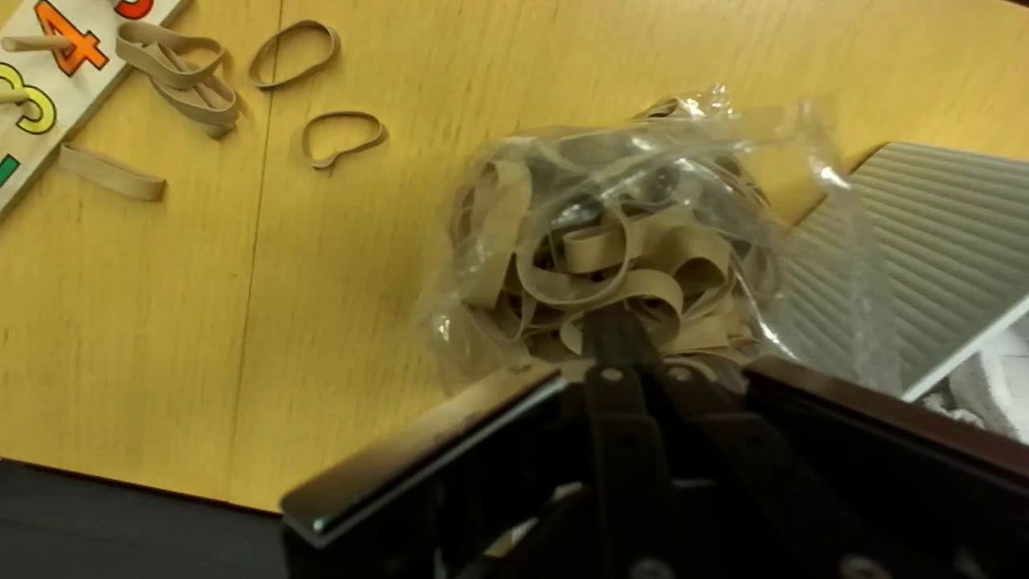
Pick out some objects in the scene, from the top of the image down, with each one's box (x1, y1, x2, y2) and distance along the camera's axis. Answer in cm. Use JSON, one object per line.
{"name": "wooden number board", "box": [0, 0, 188, 217], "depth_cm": 32.4}
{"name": "tan rubber band", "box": [116, 22, 227, 89], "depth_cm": 31.3}
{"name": "wooden peg", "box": [0, 35, 73, 52], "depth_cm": 31.2}
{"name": "tan rubber band", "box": [146, 44, 239, 139], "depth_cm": 33.0}
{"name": "tan rubber band", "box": [58, 143, 166, 202], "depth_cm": 34.4}

